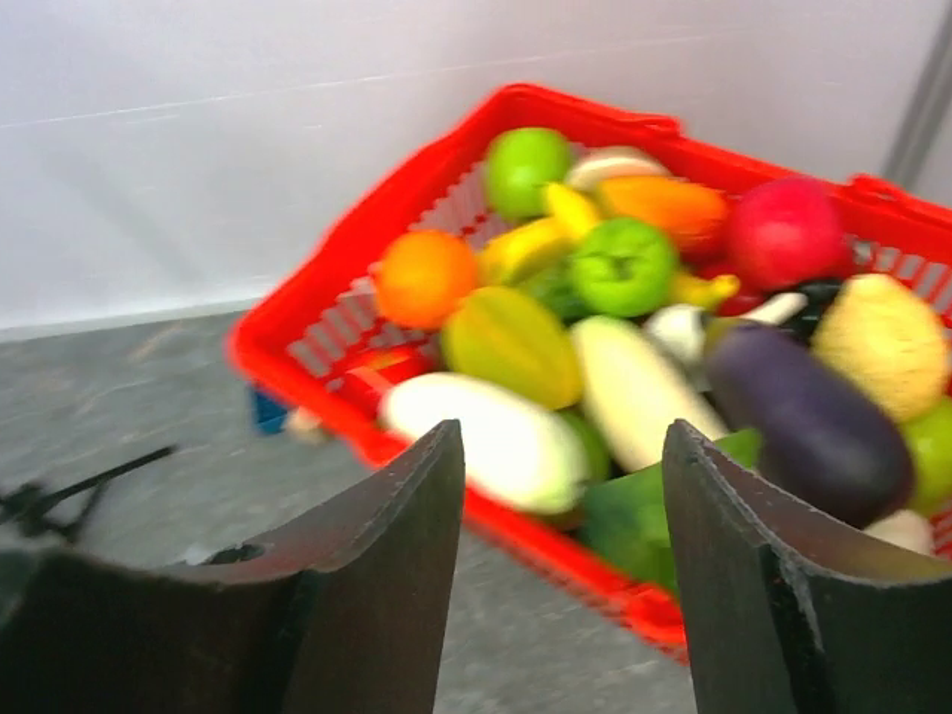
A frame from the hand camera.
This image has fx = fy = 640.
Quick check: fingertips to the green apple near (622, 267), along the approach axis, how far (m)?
About 0.220 m
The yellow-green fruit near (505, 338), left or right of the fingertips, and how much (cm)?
3.7 cm left
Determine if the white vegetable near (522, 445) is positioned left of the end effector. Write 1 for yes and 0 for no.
1
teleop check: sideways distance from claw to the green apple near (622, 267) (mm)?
35 mm right
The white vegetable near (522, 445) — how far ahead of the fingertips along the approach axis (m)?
About 0.088 m
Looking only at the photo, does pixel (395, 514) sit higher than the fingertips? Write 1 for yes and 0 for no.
0
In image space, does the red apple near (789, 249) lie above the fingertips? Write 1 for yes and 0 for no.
1
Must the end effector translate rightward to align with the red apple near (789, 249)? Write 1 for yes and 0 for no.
1
